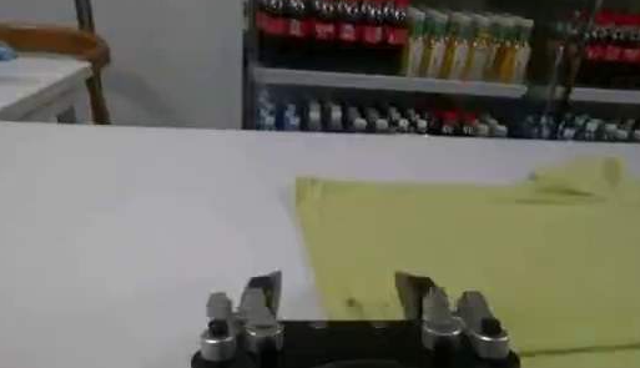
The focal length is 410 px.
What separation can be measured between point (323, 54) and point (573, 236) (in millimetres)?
1023

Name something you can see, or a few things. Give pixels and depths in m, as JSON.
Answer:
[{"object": "white table", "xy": [92, 223], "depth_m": 0.323}]

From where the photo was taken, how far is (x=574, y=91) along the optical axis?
4.520ft

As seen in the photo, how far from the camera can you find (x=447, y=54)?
129.5 cm

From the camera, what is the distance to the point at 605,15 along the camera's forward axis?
4.484 ft

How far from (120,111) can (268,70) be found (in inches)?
36.62

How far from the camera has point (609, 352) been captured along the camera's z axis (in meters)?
0.247

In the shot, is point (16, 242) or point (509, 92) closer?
point (16, 242)

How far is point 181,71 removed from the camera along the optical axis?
173.1 cm

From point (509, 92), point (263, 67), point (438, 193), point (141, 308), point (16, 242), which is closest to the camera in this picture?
point (141, 308)

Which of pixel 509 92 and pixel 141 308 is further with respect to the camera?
pixel 509 92

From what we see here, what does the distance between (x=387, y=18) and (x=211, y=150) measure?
93.3 centimetres

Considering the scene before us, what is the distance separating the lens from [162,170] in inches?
16.46

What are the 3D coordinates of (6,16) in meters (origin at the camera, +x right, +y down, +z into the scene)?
(-1.211, -0.647, 1.566)

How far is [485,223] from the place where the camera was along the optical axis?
1.221 feet

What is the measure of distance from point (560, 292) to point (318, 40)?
1.070m

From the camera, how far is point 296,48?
123.2cm

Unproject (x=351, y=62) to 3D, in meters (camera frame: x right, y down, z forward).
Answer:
(0.097, -0.376, 1.279)
